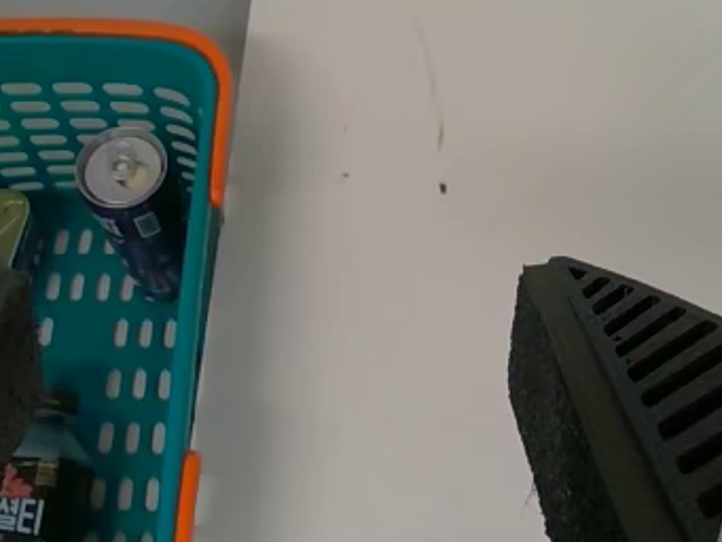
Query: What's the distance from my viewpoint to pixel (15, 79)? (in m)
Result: 0.508 metres
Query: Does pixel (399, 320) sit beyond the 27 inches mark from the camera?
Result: nope
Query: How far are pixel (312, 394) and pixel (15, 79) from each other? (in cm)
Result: 27.7 centimetres
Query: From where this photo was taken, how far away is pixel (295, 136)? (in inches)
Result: 19.6 inches
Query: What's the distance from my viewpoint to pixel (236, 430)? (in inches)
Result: 17.1 inches
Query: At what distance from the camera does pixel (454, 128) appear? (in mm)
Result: 499 millimetres
